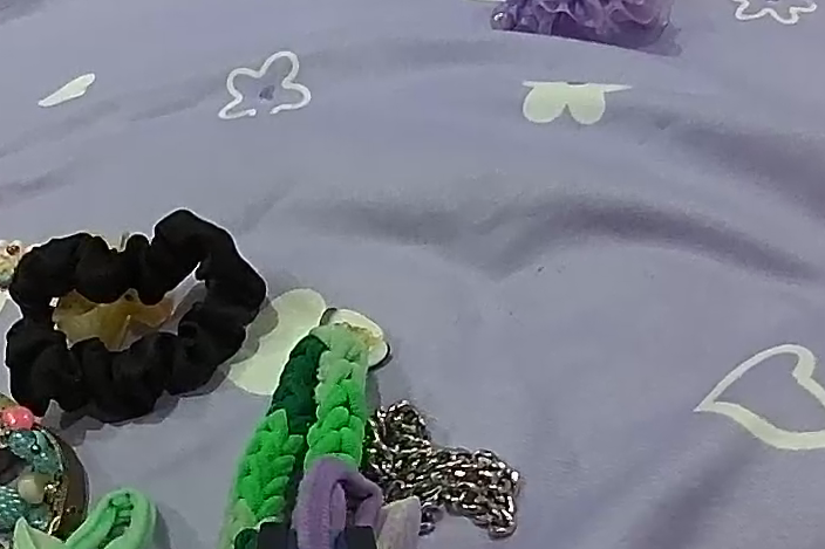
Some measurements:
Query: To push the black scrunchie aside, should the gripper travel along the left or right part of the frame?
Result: left
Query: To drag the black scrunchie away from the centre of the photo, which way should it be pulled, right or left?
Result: left
